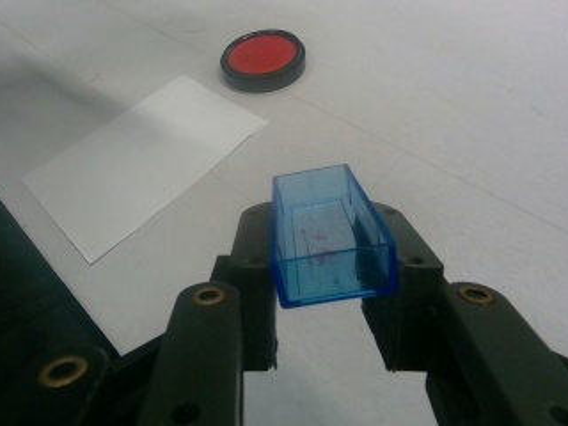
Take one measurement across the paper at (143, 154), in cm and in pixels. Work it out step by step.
Real span: about 14.5 cm
Edge pixels: (57, 221), (219, 97)
Span in pixels = sqrt((219 - 57)^2 + (221 - 97)^2) = 204 px
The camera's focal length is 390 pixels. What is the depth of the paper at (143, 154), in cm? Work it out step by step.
Distance from the camera = focal length * real span / span in pixels = 390 * 14.5 / 204 = 27.7 cm
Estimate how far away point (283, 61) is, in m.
0.300
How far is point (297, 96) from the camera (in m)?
0.293
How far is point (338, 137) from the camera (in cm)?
26.3
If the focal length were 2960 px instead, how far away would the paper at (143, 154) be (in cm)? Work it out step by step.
Distance from the camera = focal length * real span / span in pixels = 2960 * 14.5 / 204 = 210.4 cm
